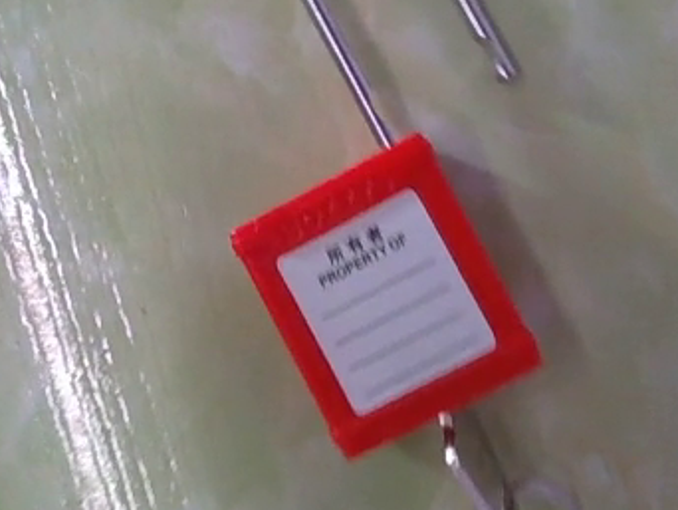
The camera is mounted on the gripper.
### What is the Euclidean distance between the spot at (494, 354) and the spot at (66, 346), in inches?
3.4 in

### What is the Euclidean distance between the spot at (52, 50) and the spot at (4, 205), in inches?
1.3 in

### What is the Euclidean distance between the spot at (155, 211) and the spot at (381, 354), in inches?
2.2 in

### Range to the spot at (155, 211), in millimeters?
155 mm

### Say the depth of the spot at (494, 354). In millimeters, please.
134 mm

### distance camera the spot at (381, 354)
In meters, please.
0.136 m

